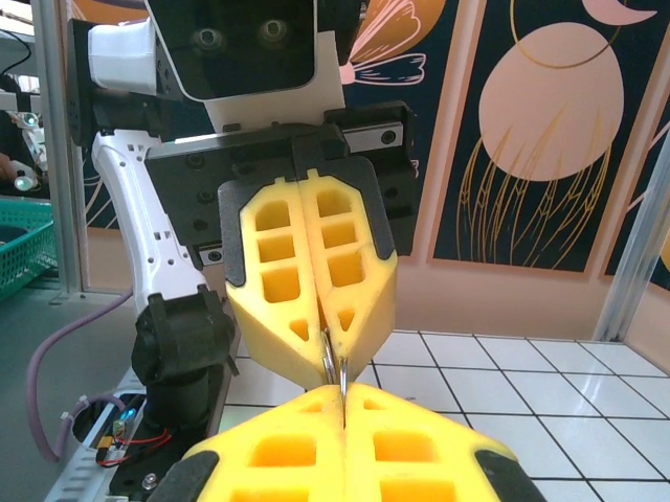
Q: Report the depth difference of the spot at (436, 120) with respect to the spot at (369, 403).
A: 59.9 cm
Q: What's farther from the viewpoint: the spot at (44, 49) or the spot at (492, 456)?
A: The spot at (44, 49)
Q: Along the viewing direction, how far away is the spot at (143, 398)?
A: 48.0 cm
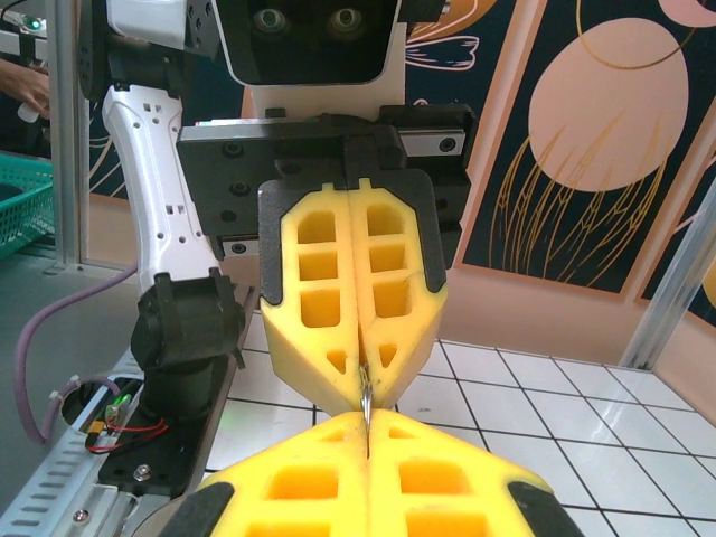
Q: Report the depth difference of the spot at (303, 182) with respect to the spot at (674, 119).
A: -55.2 cm
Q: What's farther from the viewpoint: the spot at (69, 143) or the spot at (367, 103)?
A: The spot at (69, 143)
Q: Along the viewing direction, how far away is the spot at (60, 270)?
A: 65.6 cm
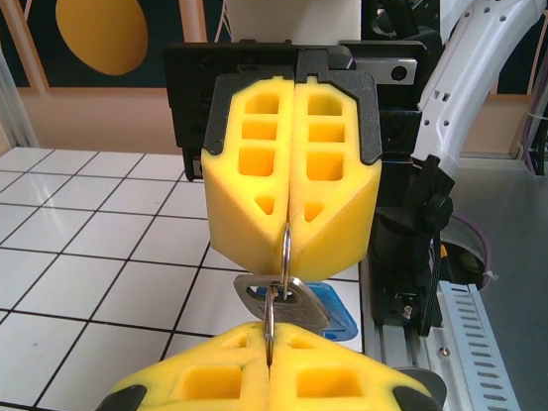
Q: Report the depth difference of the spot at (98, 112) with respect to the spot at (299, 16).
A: 65.2 cm
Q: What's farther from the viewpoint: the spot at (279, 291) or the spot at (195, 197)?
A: The spot at (195, 197)
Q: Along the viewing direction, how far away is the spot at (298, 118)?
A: 11.8 cm
